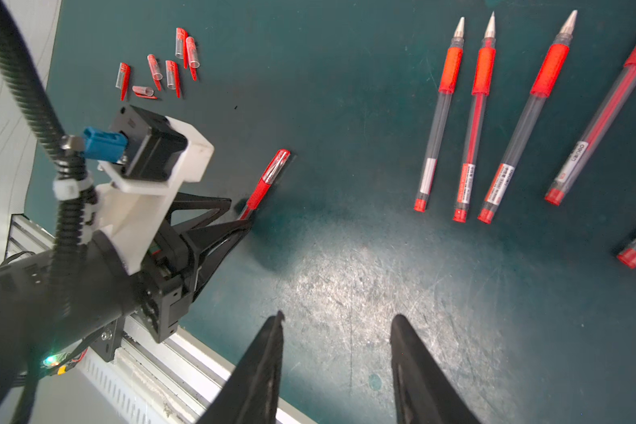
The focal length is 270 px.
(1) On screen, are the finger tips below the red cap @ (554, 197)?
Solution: yes
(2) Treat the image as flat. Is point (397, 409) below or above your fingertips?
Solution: below
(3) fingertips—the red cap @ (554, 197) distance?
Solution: 16.4 cm
